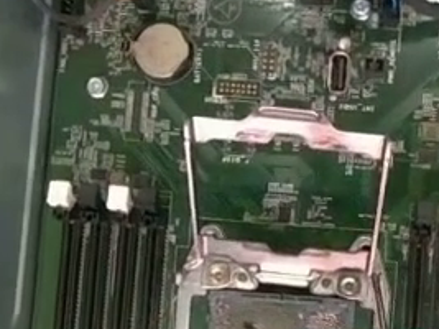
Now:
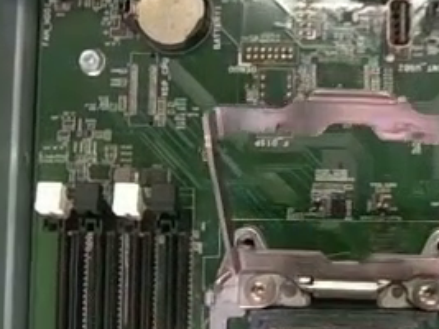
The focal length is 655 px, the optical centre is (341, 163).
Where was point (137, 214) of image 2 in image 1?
[126, 210]
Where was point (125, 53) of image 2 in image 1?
[124, 81]
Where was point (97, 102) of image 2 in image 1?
[99, 119]
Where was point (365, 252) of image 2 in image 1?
[302, 248]
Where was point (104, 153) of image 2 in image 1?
[103, 160]
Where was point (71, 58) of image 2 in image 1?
[81, 83]
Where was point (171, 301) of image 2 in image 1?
[148, 280]
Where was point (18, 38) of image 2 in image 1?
[41, 65]
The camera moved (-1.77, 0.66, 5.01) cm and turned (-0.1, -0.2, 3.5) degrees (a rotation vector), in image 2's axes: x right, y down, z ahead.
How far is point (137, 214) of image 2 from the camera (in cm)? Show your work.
Match in image 1: (126, 210)
Lens distortion: small
With the camera's turn undone = (126, 210) rotated by (0.1, 0.2, -3.5) degrees = (132, 222)
Shift in y = 222 − 214 = 8 px, too small to triangulate
Depth by eye ≈ 17.0 cm
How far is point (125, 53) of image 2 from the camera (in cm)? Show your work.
Match in image 1: (124, 81)
Lens distortion: small
With the camera's turn undone = (124, 81) rotated by (0.1, 0.2, -3.5) degrees = (122, 93)
Shift in y = 93 − 53 = 40 px
Pixels from centre = 93 − 163 = -70 px
Depth = (focal length × move down − pixels from centre × move ahead) / shift = (655 × 0.66 − (-70) × 5.01) / 40 = (432.3 − (-350.7)) / 40 = 783 / 40 = 19.6 cm
